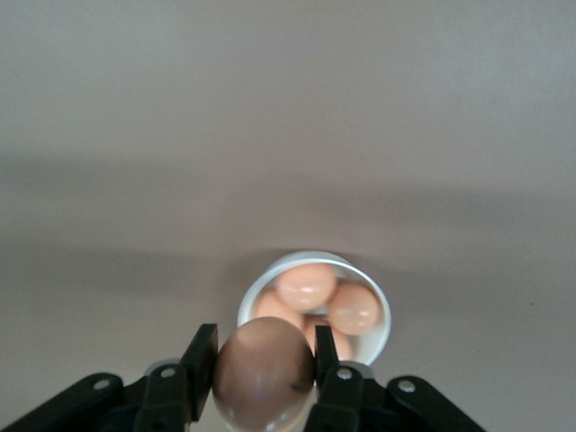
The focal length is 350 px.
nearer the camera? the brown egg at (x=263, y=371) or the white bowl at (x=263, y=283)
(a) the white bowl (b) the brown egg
(b) the brown egg
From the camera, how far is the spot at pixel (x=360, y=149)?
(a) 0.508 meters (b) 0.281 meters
(b) 0.281 meters
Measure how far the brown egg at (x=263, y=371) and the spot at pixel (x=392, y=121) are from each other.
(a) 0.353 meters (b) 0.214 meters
(b) 0.214 meters
